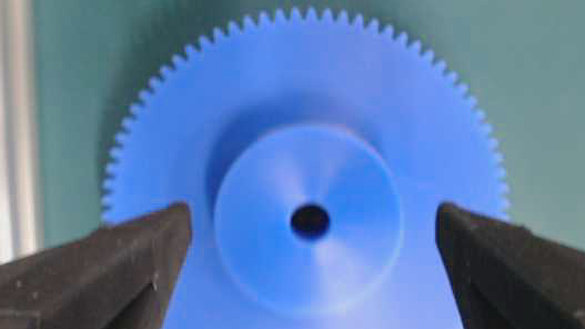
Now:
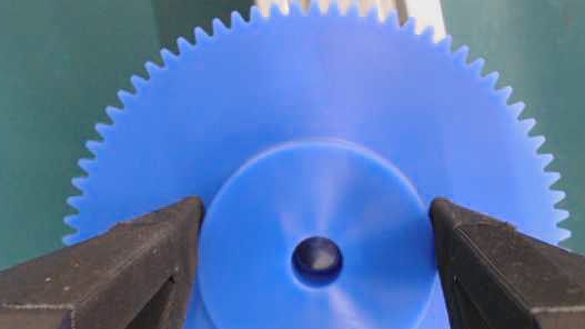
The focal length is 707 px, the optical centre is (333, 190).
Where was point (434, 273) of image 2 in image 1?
moved
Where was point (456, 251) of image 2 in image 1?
on the gripper
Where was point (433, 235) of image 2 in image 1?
moved
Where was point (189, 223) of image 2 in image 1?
moved
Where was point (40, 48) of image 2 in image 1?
out of view
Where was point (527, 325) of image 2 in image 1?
on the gripper
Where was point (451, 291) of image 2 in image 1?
on the gripper
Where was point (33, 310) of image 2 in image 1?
on the gripper
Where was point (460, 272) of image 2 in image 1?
on the gripper
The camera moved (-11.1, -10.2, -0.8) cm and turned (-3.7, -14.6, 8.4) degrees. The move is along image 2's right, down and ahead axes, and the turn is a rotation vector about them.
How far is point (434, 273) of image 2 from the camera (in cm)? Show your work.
Match in image 1: it moved, so can't triangulate
Estimated depth ~ 16.1 cm
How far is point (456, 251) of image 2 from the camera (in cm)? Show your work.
Match in image 1: it moves with the camera, so can't triangulate
Estimated depth ~ 13.9 cm
